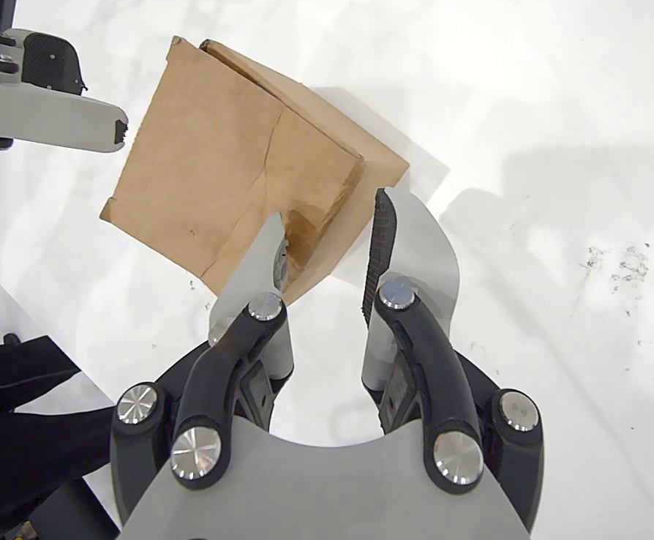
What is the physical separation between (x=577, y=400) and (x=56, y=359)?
109.0 centimetres

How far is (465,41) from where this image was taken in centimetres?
15.0

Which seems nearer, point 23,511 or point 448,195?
point 448,195

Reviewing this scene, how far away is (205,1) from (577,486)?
36.0 centimetres

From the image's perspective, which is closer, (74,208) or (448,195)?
(448,195)

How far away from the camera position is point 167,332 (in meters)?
0.294

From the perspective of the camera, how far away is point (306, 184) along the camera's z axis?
119mm

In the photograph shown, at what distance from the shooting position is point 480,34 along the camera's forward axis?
146mm

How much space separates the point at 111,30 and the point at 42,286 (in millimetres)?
278

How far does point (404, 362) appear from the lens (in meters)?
0.078

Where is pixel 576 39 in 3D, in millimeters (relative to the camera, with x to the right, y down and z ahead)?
(109, -99, 129)

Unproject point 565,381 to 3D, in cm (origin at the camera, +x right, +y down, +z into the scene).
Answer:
(11.0, 5.3, 16.2)

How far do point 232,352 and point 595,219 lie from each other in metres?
0.156

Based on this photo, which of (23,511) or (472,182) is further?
(23,511)

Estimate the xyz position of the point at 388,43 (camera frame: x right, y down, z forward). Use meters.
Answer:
(0.030, -0.119, 0.168)

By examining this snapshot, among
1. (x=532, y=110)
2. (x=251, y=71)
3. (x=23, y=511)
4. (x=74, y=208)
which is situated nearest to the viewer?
(x=251, y=71)

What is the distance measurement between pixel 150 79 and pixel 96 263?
175mm

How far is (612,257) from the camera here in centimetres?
14.2

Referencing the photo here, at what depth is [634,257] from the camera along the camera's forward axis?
0.138m

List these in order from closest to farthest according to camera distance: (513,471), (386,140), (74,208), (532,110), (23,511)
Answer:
(513,471)
(532,110)
(386,140)
(74,208)
(23,511)

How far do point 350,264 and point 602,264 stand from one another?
0.125 m

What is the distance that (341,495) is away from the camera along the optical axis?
5.9cm

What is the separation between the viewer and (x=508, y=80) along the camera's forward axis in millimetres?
146
